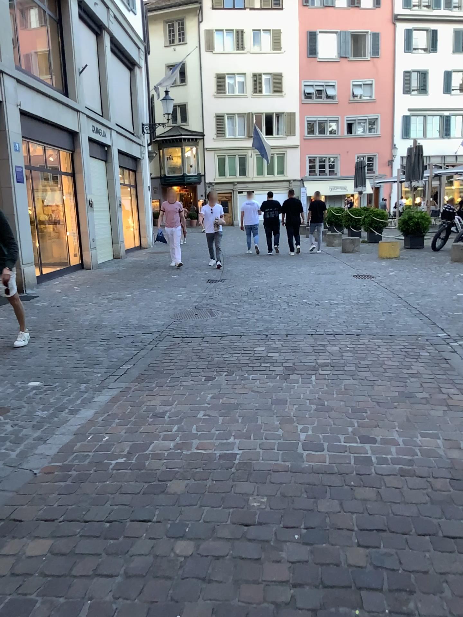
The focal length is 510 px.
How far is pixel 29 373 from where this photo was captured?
4.36 m

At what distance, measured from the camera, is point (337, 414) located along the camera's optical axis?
3.17m

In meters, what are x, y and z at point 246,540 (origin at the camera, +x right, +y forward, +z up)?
(0.06, 1.98, -0.92)

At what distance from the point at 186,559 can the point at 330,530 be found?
22.6 inches

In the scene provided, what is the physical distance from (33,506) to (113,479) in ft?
1.23

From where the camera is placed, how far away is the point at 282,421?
10.2 ft

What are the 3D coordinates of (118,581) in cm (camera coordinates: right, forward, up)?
(-40, 180, -99)

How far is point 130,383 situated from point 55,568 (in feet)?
7.06

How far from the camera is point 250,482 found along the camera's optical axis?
2.41m

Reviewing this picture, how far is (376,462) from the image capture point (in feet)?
8.34

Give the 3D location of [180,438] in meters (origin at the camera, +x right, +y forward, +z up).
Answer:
(-0.29, 2.94, -0.79)

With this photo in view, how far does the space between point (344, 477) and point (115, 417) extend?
159 centimetres

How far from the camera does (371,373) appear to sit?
13.0 ft

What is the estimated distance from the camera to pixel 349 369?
4.08 m

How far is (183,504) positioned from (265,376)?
184cm

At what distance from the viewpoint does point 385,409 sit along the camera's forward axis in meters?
3.22

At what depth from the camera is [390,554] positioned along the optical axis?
187 cm
